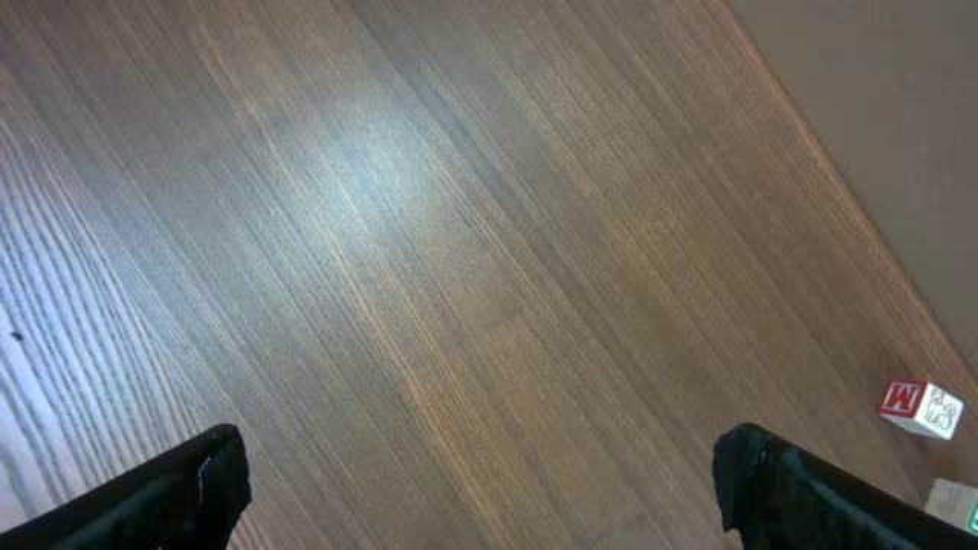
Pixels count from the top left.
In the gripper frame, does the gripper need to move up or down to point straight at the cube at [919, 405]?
Down.
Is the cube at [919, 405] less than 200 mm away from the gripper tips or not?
No.
